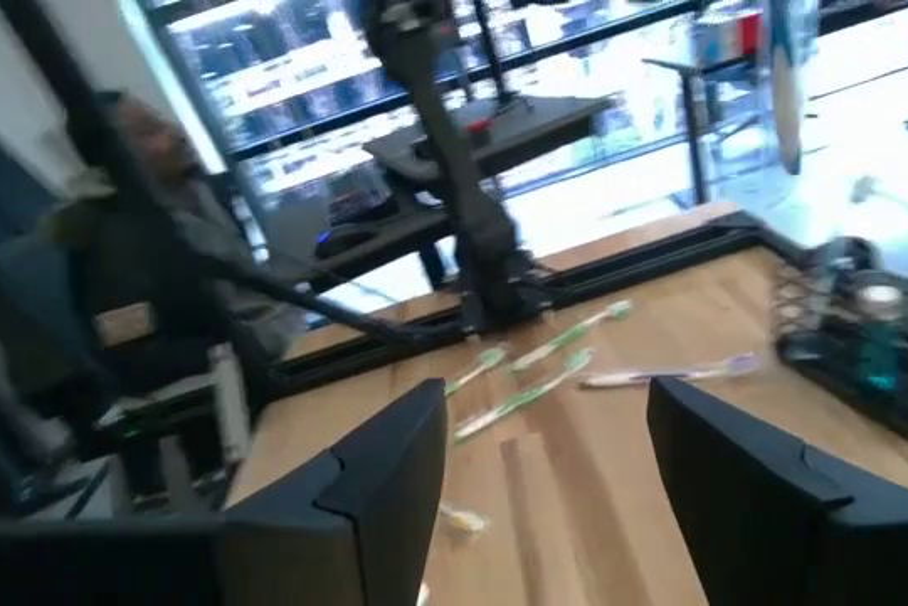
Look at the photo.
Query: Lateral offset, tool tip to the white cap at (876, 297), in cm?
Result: 28.9 cm right
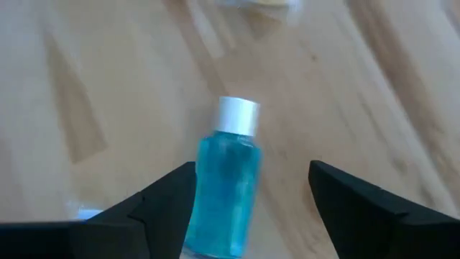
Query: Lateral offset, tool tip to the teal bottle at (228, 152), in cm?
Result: 1.4 cm left
